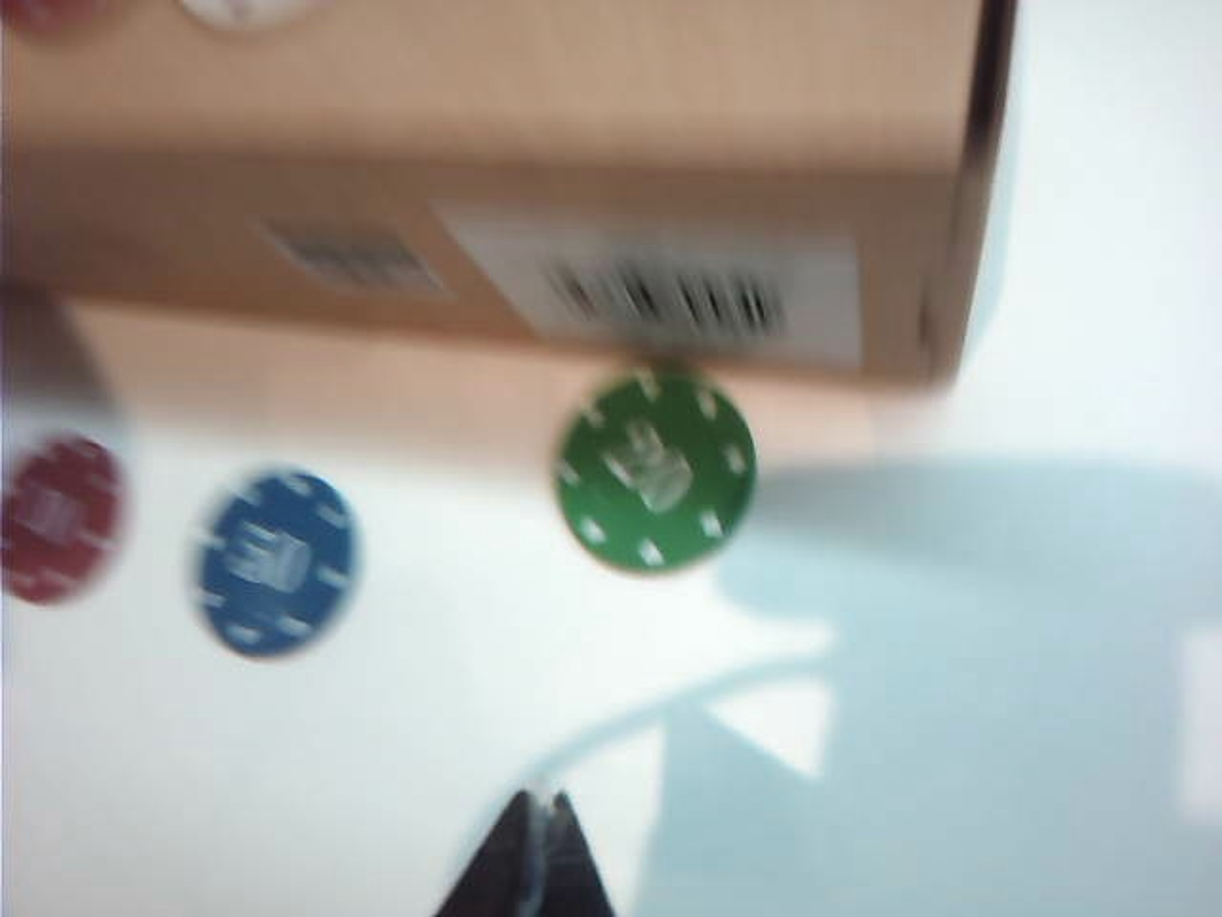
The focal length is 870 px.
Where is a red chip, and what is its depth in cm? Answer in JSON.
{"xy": [60, 518], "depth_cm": 19.4}
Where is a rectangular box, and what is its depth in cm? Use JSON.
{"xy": [573, 153], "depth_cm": 10.3}
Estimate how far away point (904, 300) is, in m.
0.121
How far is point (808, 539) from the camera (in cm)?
14.7
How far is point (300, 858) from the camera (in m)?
0.163
